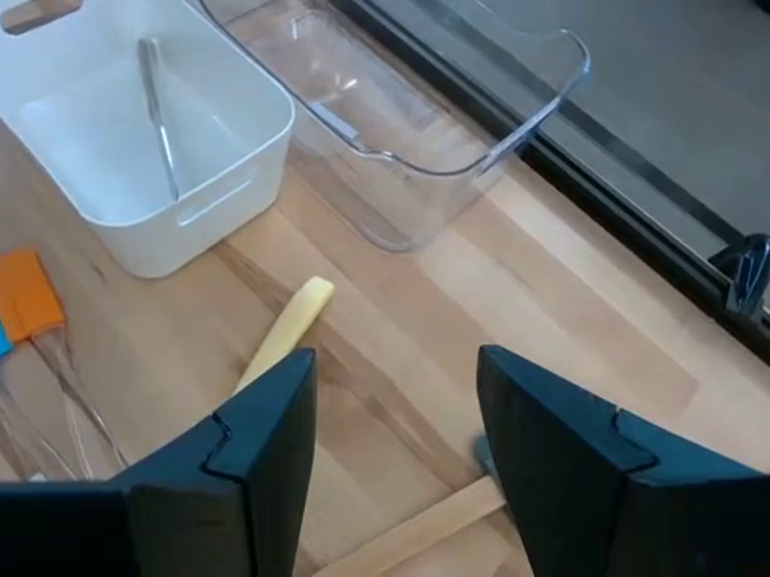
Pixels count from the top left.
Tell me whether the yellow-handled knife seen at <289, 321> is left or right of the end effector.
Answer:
left
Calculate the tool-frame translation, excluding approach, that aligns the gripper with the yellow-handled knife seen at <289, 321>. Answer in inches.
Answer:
left by 2.2, down by 3.2
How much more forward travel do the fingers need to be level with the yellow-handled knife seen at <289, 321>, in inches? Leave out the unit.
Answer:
8.0
